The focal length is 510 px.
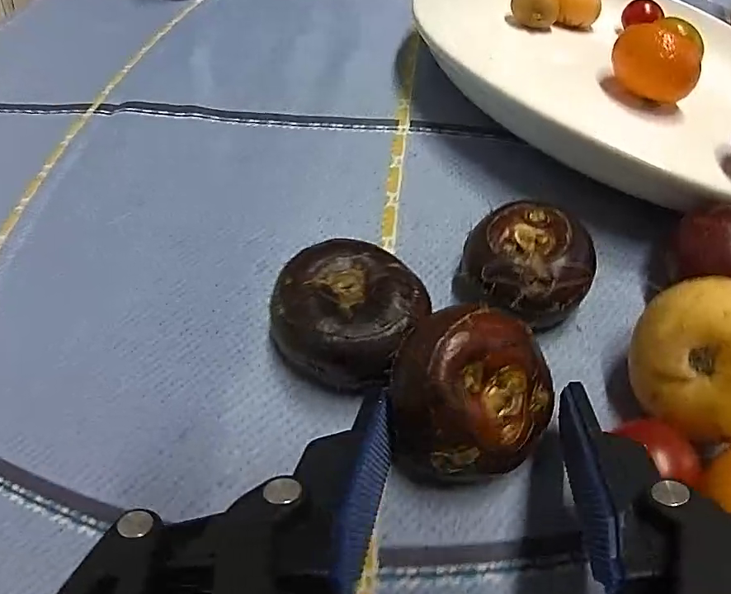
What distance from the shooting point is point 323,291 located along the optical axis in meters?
0.131

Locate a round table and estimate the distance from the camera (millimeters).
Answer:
(130, 167), 191 millimeters

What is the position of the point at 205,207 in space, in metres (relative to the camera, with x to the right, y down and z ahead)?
(-0.059, -0.031, 0.177)

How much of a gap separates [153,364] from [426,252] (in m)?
0.093

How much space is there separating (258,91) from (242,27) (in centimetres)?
8.2

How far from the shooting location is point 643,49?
0.194 meters

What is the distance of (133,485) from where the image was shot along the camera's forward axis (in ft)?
0.390

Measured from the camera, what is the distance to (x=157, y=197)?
18.1cm

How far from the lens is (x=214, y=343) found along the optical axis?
0.144 meters

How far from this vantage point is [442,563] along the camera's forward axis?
0.357 feet

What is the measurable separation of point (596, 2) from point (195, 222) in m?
0.270

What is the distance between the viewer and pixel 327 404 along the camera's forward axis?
5.27 inches

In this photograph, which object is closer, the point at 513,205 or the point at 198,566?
the point at 198,566

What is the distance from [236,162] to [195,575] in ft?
0.511

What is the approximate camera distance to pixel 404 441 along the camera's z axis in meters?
0.114

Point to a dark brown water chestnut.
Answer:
[473,394]

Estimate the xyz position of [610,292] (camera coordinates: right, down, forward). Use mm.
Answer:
(81, -1, 156)

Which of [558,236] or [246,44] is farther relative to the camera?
[246,44]

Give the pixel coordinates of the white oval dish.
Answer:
[559, 101]

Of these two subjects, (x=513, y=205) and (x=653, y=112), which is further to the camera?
(x=653, y=112)
